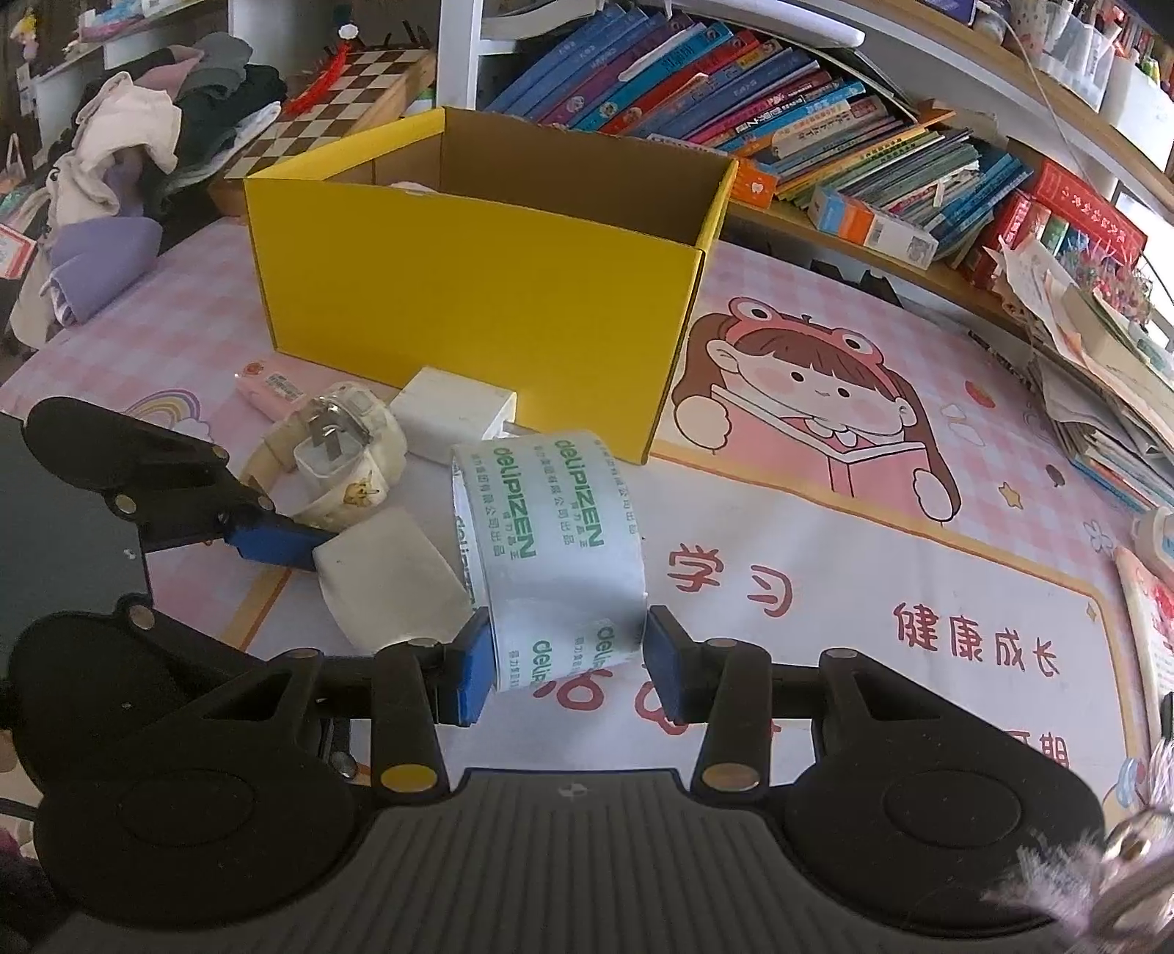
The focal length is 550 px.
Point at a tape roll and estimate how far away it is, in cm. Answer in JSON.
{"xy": [548, 534], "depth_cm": 13.2}
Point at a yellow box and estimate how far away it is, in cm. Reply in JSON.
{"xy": [548, 273], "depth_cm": 21.2}
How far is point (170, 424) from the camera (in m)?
0.26
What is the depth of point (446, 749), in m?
0.17
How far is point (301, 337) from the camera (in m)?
0.29
